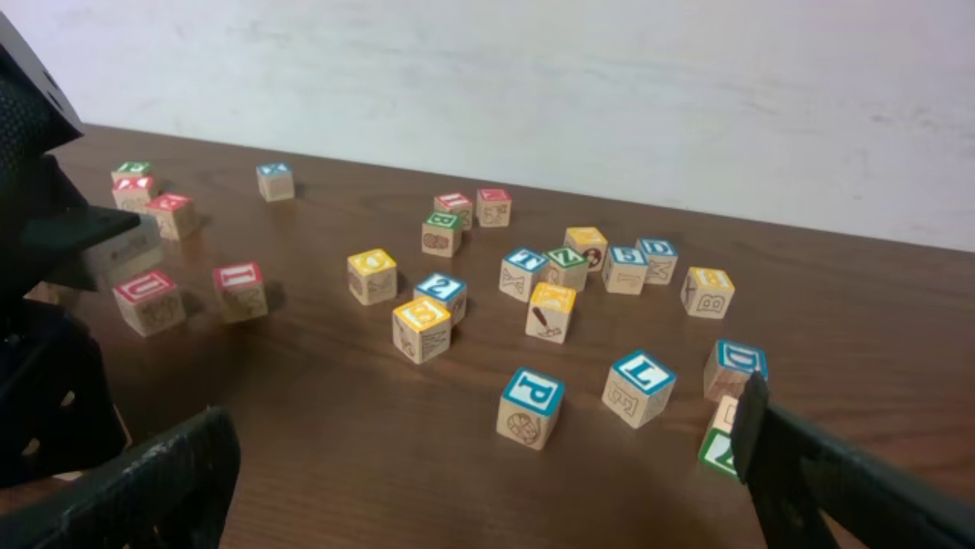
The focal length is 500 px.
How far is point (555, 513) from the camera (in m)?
0.259
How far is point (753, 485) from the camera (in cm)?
9.3
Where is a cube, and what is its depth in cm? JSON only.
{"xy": [529, 406], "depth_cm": 27.9}
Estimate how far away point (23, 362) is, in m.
0.177
